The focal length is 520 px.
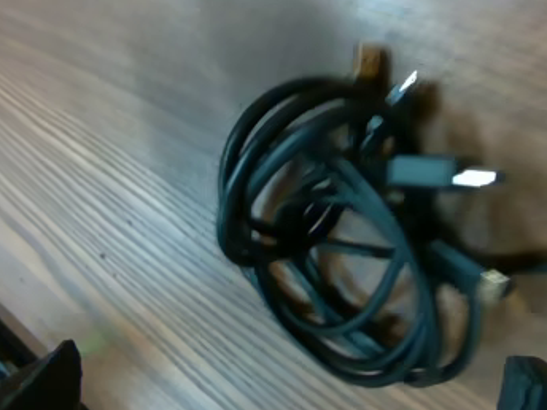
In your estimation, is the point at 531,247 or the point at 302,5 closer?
the point at 531,247

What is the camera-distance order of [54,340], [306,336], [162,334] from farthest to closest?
[54,340] > [162,334] > [306,336]

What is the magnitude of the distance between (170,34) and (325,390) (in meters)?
0.204

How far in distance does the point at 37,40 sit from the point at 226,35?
167mm

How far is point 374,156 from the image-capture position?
189 millimetres

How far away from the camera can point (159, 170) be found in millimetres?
305

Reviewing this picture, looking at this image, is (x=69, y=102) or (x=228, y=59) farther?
(x=69, y=102)

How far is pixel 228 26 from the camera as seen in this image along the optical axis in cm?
25.0

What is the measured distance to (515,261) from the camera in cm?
19.5

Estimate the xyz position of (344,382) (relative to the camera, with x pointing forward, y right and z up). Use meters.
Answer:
(0.240, 0.033, -0.082)

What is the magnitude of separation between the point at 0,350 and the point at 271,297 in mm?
311

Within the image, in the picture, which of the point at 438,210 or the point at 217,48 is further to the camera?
the point at 217,48

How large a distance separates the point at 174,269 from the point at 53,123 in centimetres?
13.7

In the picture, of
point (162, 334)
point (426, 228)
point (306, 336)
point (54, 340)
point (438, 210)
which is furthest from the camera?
point (54, 340)

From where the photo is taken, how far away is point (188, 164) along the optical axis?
0.949ft

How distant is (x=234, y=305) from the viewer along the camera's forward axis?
0.966 ft

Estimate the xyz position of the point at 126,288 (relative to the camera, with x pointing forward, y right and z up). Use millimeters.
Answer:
(354, -98, -56)

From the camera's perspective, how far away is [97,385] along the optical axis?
1.341 ft

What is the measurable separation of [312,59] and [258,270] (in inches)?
4.21

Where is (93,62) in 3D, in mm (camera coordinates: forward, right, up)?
(318, -110, 87)

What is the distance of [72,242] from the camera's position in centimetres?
38.1

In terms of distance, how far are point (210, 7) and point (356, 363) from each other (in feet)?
0.603

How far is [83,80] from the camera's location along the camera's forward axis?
1.077 feet
